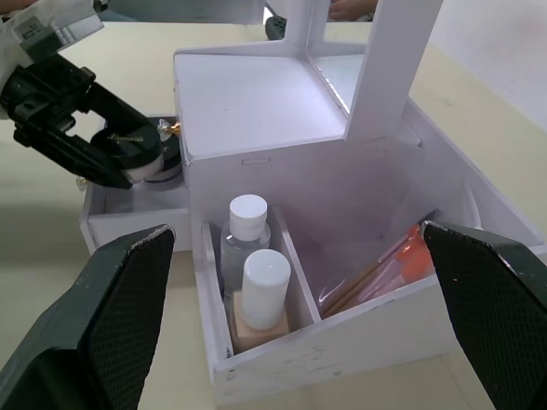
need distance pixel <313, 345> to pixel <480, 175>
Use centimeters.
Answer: 16.3 cm
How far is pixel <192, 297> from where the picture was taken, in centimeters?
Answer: 30.6 cm
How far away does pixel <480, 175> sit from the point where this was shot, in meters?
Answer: 0.254 m
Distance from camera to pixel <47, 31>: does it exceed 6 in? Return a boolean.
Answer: true
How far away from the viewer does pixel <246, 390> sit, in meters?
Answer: 0.242 m
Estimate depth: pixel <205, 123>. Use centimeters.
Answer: 27.5 cm
